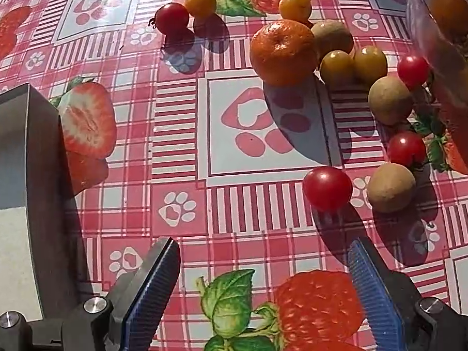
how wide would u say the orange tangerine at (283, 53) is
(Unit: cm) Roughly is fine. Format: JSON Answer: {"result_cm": 4}
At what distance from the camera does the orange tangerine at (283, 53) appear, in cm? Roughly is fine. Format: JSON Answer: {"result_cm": 16}
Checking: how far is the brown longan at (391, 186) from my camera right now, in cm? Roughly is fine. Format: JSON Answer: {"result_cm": 14}
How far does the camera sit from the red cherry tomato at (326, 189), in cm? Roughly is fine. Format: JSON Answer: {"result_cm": 14}
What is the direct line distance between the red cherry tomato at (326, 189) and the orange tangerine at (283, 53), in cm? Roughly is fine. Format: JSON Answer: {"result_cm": 7}
